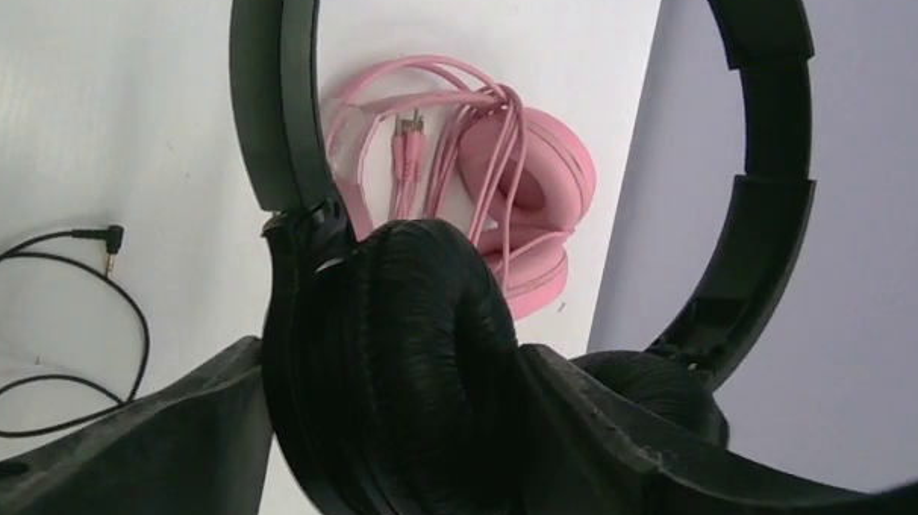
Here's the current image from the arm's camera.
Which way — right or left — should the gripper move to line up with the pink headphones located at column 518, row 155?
right
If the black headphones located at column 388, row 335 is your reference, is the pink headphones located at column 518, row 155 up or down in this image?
up
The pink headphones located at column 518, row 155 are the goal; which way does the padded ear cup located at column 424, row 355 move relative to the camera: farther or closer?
farther
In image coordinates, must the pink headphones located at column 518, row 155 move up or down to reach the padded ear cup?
down
